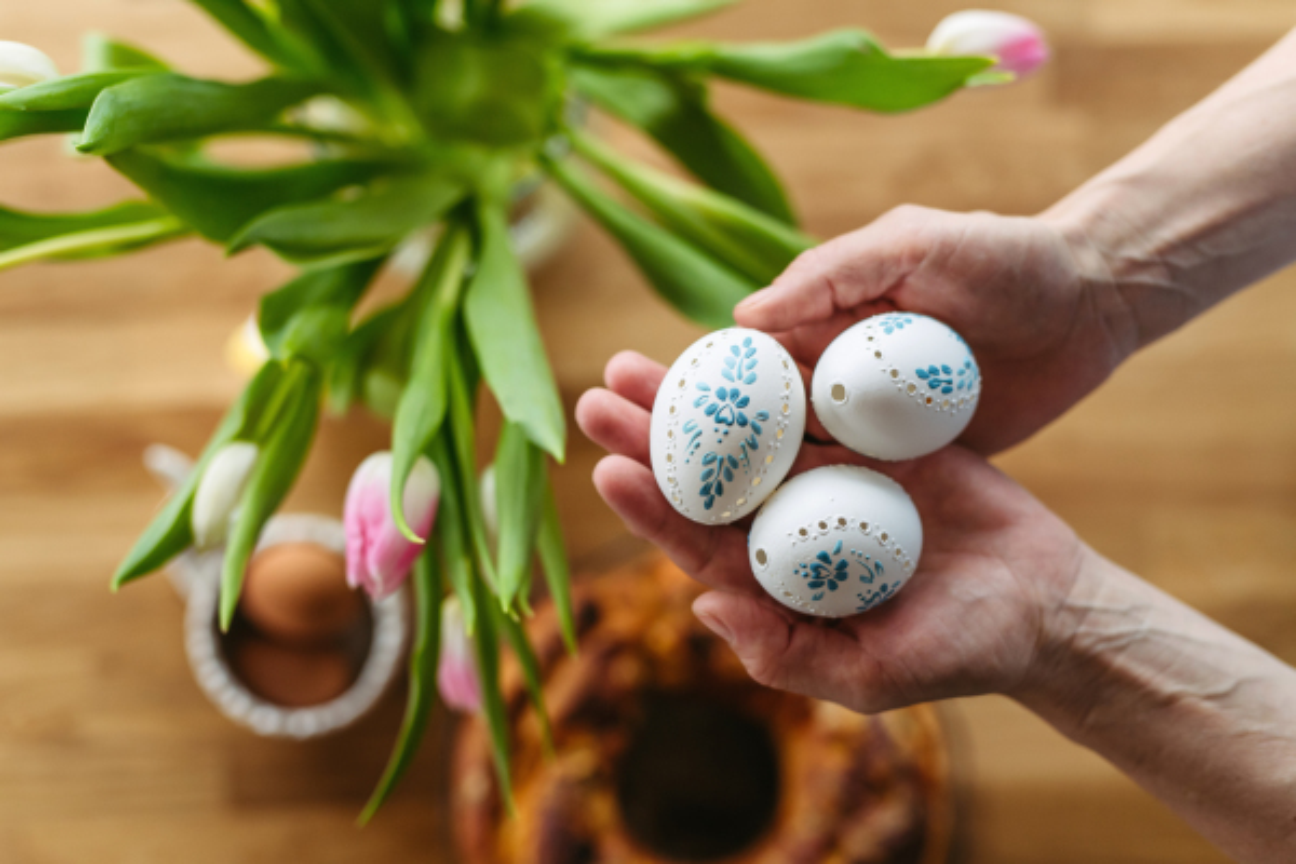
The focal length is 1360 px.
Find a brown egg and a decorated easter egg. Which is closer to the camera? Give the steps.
Brown egg: at (301, 595), depth ≈ 50.8 cm
Decorated easter egg: at (726, 424), depth ≈ 36.2 cm
Compare the depths: 36.2 < 50.8
Answer: decorated easter egg
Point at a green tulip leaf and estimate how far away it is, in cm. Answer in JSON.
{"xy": [821, 70], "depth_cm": 41.2}
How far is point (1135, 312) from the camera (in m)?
0.442
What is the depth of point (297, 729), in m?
0.528
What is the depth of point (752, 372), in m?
0.367
